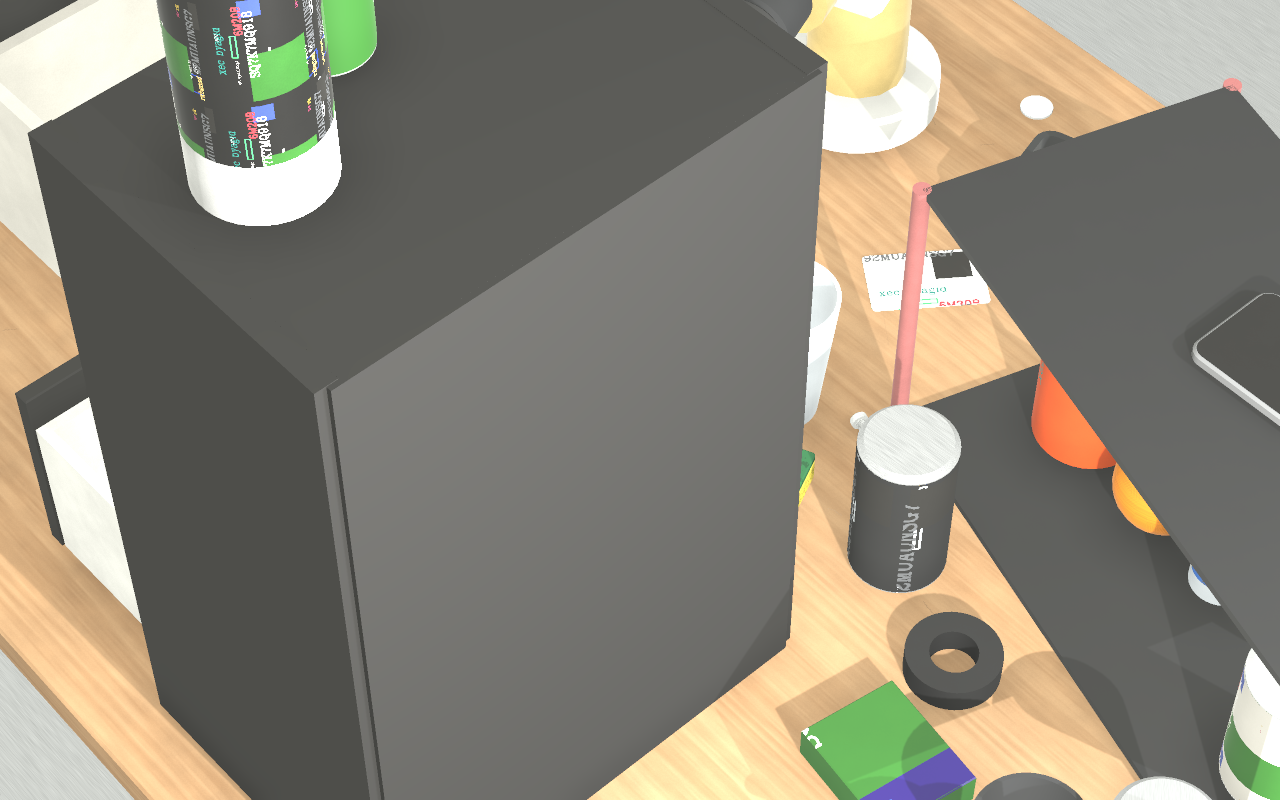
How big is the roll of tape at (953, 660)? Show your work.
True span ≈ 6.2 cm
Edge pixels: (904, 652), (1001, 668)
Span in pixels = √((1001 − 904)² + (668 − 652)²) = 98 px
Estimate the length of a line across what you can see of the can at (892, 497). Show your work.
True span ≈ 6.5 cm
Edge pixels: (852, 492), (953, 505)
Span in pixels = √((953 − 852)² + (505 − 492)²) = 102 px
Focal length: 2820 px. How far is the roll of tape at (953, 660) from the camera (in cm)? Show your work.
Depth = focal length × true span ÷ span in pixels = 2820 × 6.2 ÷ 98 = 178.4 cm
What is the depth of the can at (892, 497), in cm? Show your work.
Depth = focal length × true span ÷ span in pixels = 2820 × 6.5 ÷ 102 = 179.7 cm
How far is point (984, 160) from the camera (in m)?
2.116
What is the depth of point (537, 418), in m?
1.445
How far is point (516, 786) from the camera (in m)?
1.674
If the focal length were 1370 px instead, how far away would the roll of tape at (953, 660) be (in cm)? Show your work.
Depth = focal length × true span ÷ span in pixels = 1370 × 6.2 ÷ 98 = 86.7 cm
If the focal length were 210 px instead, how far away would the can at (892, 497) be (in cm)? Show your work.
Depth = focal length × true span ÷ span in pixels = 210 × 6.5 ÷ 102 = 13.4 cm
